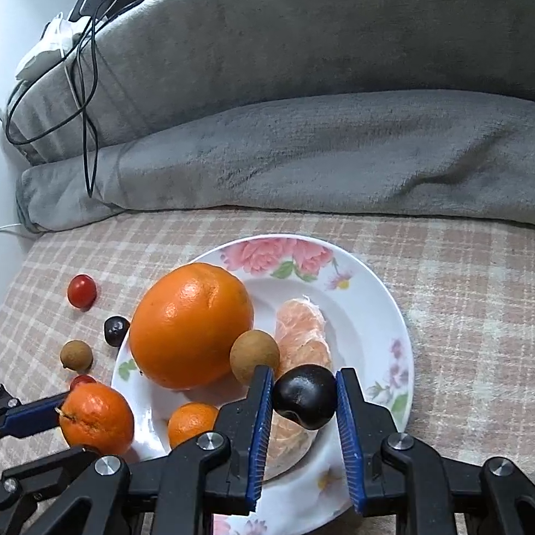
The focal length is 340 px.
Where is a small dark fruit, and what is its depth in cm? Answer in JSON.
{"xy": [304, 392], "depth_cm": 11.1}
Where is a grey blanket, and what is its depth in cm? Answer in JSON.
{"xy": [417, 152], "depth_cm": 20.5}
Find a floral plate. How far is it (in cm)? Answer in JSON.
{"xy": [365, 330], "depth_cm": 17.2}
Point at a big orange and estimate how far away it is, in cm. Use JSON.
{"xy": [186, 325], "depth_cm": 15.7}
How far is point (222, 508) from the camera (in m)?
0.07
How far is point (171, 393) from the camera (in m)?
0.20
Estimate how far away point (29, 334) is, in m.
0.30
